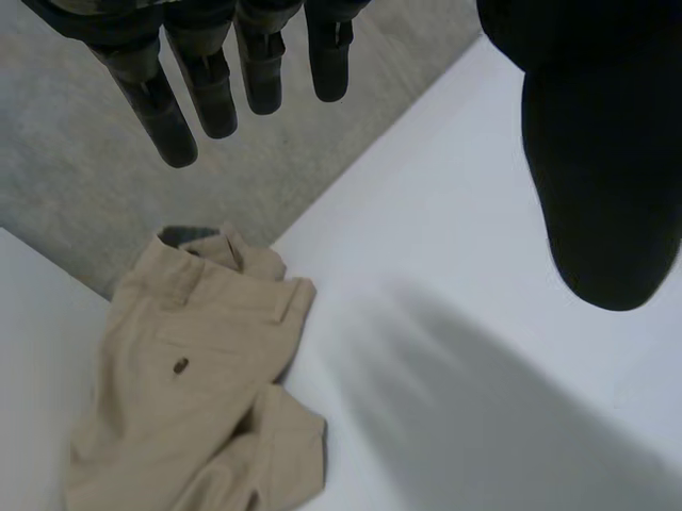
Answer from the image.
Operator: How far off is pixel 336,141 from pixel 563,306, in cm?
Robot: 50.0
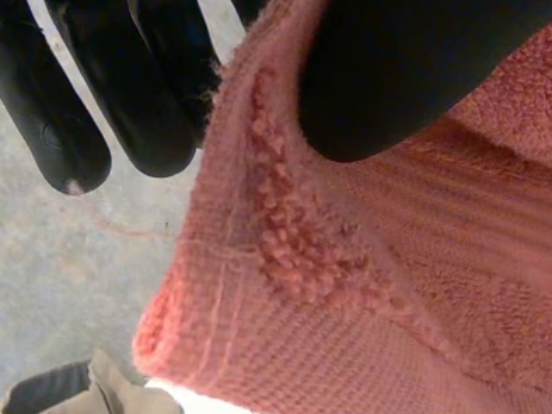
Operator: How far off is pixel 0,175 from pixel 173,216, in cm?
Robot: 19.2
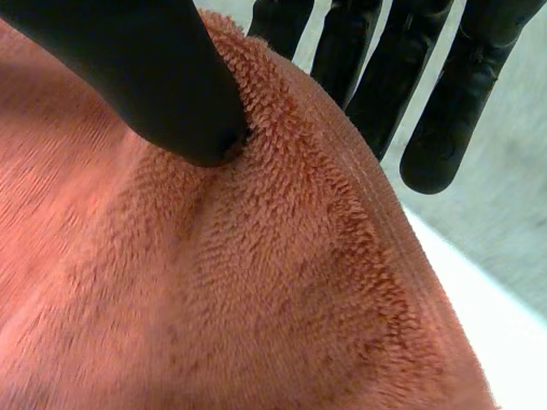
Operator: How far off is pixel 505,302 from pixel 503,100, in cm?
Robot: 24.7
